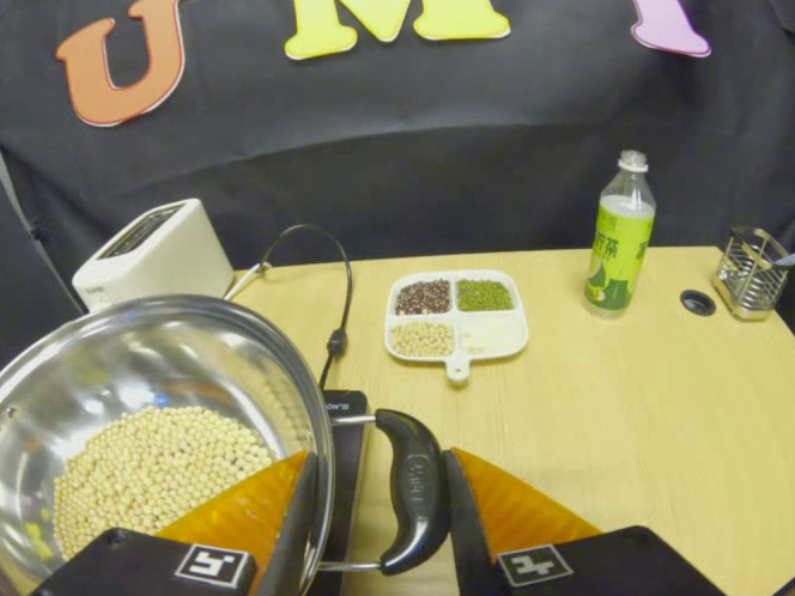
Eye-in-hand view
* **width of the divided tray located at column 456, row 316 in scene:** 6.4 in
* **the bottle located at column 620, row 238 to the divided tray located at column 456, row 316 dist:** 8.2 in
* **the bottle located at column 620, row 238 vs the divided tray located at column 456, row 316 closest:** the bottle
